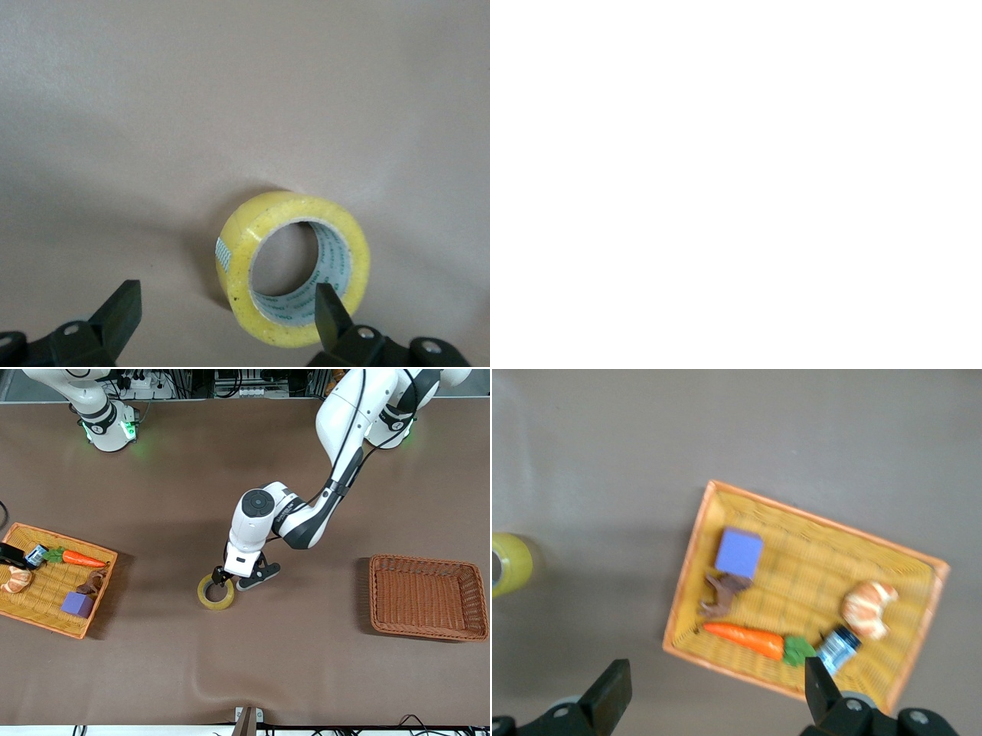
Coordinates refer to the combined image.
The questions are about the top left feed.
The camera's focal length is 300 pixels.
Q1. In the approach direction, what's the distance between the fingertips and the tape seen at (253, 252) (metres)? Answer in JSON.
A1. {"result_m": 0.033}

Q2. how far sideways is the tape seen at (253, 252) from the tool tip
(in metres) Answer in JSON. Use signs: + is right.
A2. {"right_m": 0.014}

